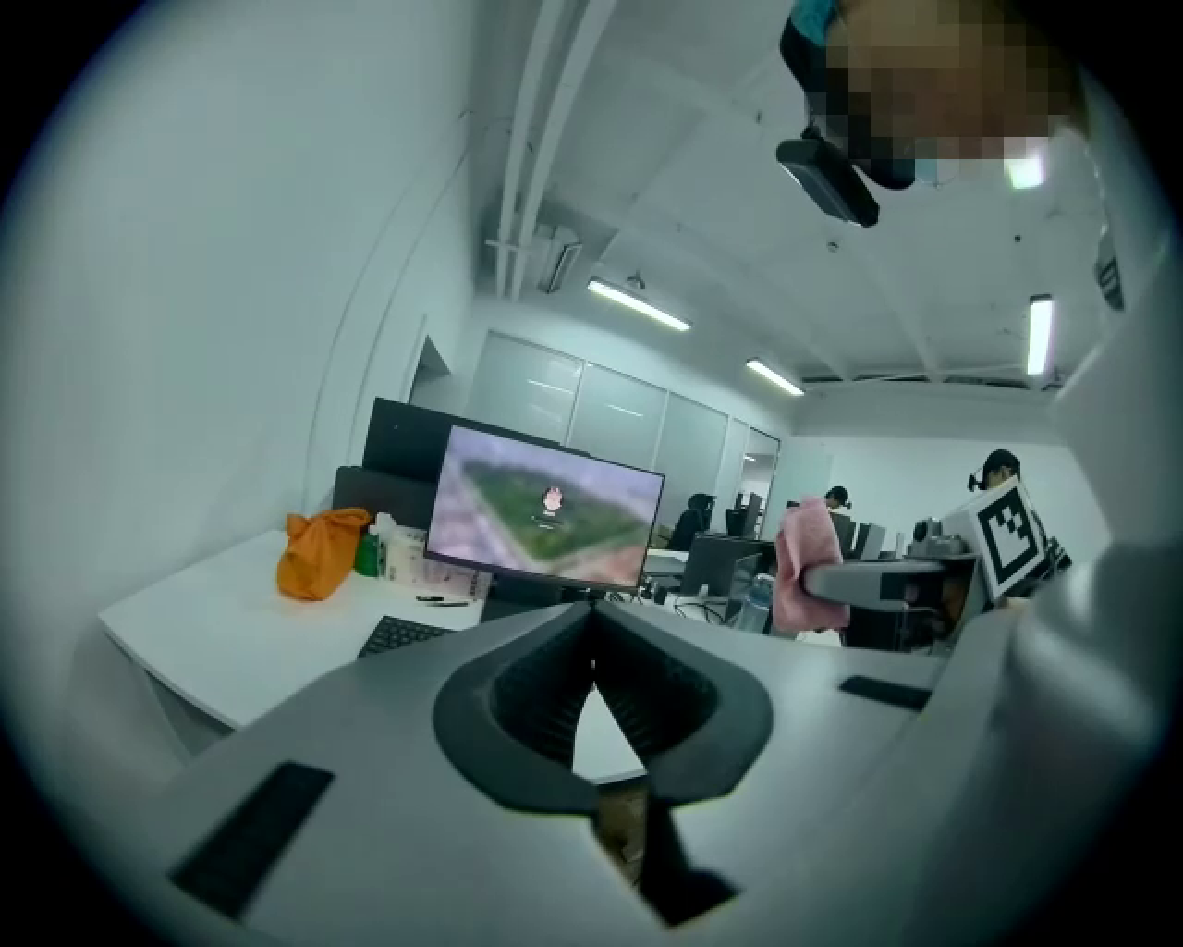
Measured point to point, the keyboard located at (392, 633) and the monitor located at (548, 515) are 40.7 centimeters apart.
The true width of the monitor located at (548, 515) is 31.9 centimeters.
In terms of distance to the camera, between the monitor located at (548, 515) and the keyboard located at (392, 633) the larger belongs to the monitor.
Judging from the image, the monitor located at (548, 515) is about 52.8 centimeters long.
